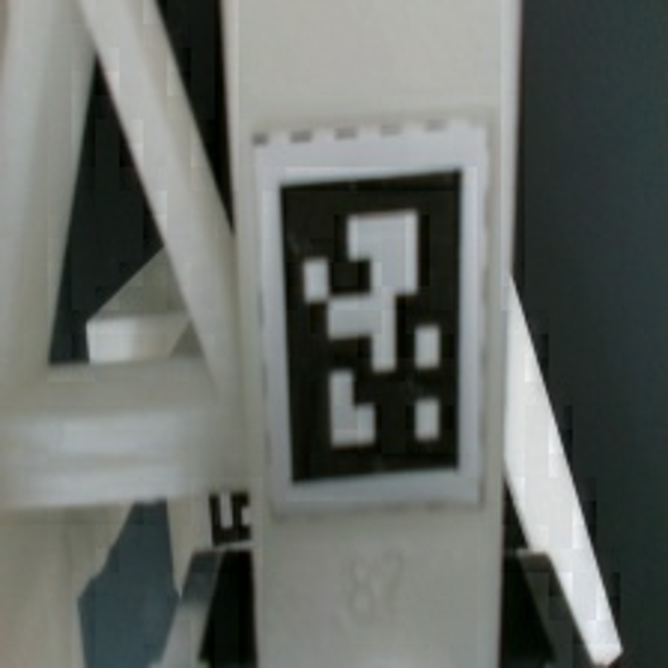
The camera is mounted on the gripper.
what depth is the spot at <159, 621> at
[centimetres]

I'd say 23.2 cm.

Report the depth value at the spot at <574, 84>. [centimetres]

Around 19.2 cm.

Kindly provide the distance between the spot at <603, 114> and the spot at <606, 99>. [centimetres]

Close to 0.3 cm.

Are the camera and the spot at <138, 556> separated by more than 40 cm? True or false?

False.

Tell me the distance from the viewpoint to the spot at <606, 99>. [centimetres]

Its depth is about 19.4 cm.

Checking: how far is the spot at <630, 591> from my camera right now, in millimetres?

Roughly 229 mm from the viewpoint.

